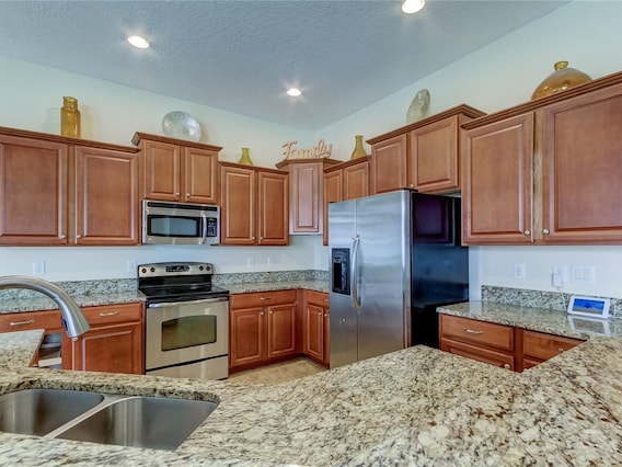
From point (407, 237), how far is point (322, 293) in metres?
1.39

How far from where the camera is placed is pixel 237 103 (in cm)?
379

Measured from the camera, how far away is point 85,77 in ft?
10.4

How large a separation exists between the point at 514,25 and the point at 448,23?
0.54 metres

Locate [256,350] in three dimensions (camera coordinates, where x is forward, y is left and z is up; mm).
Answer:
(3514, 587, -1266)

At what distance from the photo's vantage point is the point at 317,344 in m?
3.56

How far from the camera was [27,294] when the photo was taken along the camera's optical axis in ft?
9.31

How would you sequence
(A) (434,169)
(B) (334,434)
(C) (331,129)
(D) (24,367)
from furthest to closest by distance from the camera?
(C) (331,129)
(A) (434,169)
(D) (24,367)
(B) (334,434)

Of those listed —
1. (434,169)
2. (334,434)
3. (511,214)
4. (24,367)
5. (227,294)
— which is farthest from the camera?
(227,294)

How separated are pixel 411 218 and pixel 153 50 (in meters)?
2.56

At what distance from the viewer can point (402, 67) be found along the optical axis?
9.87 ft

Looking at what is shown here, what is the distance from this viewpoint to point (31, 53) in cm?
280

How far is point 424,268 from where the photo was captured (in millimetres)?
2457

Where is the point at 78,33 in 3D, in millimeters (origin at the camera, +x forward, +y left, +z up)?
(2521, 1804, 1550)

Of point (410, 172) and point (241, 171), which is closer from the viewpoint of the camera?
point (410, 172)

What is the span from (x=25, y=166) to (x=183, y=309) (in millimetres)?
1725

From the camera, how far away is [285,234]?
4010 mm

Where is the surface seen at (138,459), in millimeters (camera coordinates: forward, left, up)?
(585, 311, -408)

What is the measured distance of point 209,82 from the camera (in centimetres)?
330

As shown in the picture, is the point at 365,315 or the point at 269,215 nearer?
the point at 365,315

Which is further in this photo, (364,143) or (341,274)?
(364,143)

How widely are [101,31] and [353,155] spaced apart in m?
2.53

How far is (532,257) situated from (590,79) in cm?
122
